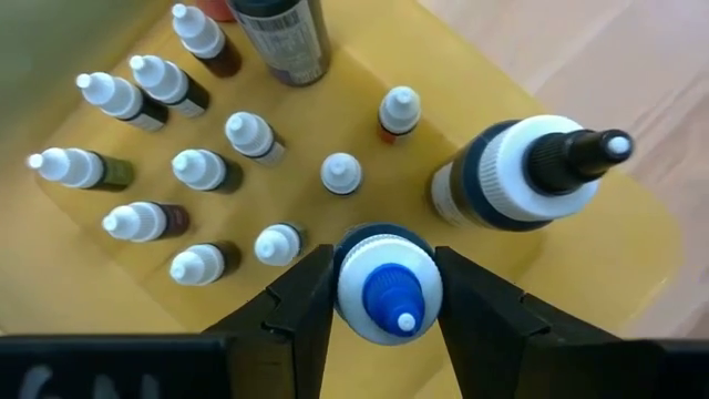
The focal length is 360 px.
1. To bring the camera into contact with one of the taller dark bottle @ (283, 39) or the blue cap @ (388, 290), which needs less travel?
The blue cap
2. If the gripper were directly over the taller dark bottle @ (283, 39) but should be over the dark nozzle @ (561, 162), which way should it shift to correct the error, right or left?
Right
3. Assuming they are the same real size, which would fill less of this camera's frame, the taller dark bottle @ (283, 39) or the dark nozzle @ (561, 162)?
The taller dark bottle
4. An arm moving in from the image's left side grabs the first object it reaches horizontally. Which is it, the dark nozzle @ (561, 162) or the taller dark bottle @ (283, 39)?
The taller dark bottle
